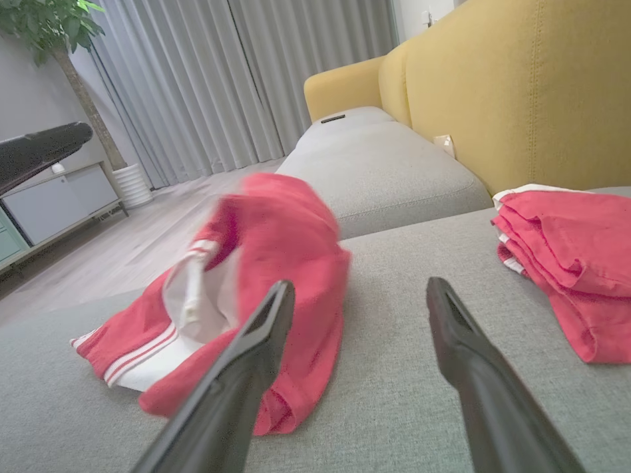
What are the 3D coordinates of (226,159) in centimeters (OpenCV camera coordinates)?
(-98.0, -85.5, 389.8)

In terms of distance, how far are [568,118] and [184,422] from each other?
0.623m

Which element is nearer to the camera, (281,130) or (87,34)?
(87,34)

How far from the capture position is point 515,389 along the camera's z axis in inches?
2.33

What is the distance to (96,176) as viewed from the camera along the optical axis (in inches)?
111.16

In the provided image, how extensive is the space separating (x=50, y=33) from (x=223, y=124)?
1480 mm

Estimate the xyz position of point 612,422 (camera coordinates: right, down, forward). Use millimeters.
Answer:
(151, 95, 140)

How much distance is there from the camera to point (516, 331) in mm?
206

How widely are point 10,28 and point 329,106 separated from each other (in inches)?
95.58

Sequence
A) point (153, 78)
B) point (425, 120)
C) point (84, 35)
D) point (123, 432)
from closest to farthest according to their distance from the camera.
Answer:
point (123, 432) < point (425, 120) < point (84, 35) < point (153, 78)

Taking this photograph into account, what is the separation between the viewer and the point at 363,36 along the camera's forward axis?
330.8 centimetres

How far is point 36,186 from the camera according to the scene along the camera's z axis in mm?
2291

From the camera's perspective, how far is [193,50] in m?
3.506

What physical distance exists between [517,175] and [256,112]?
3480 mm

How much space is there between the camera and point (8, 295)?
197.4 cm

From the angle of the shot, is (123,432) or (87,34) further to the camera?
(87,34)

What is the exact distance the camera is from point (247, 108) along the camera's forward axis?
3.667 m

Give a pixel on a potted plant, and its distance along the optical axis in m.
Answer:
(42,23), 2.746 m
